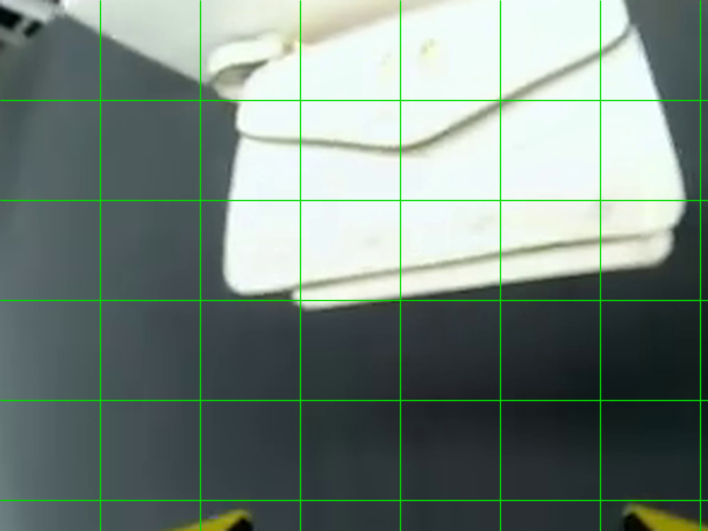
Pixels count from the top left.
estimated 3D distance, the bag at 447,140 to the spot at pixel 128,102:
13.6 inches
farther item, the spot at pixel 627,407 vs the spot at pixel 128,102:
The spot at pixel 128,102
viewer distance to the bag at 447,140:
7.6 inches
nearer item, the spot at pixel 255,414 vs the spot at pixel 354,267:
The spot at pixel 354,267
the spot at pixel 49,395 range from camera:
17.2 inches
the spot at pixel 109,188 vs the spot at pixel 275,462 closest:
The spot at pixel 275,462
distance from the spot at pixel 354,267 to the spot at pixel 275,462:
5.9 inches
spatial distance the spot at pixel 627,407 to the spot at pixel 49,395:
19.6 inches
